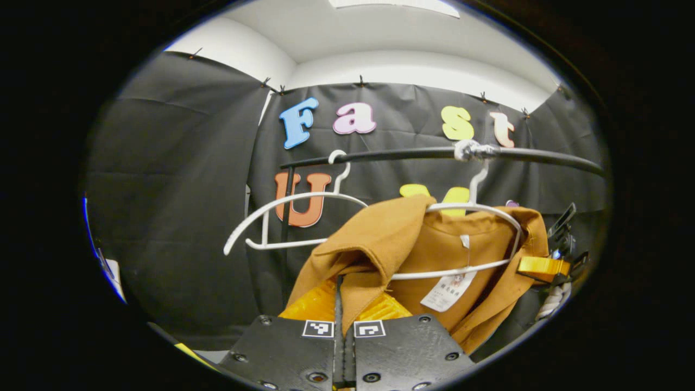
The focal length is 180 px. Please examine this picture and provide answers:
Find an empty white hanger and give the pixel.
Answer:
(293, 217)

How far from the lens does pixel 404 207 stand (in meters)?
0.166

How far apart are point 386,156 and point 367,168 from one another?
51.3 cm

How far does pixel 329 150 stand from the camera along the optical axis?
807 millimetres

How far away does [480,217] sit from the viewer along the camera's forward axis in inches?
7.09

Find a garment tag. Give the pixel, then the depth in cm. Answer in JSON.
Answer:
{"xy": [448, 290], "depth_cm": 16.6}

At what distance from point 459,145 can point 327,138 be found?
738 mm

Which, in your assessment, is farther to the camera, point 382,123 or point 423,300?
point 382,123

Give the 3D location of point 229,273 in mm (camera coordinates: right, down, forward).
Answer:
(-648, 451, 691)

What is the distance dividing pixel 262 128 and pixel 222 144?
28.7cm

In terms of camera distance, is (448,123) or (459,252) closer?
(459,252)

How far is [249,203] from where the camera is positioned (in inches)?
34.37

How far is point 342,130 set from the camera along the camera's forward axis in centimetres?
80.0

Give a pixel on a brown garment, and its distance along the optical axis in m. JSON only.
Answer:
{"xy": [434, 244], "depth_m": 0.174}

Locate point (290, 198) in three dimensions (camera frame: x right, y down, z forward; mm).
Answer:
(-85, -1, 236)

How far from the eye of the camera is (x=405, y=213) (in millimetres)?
154

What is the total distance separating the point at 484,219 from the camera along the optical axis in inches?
7.01

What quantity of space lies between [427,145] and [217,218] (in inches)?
42.10

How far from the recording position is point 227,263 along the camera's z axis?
0.692 metres

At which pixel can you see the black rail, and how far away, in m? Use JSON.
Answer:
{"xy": [402, 155], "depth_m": 0.233}

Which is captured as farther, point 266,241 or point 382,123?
point 382,123
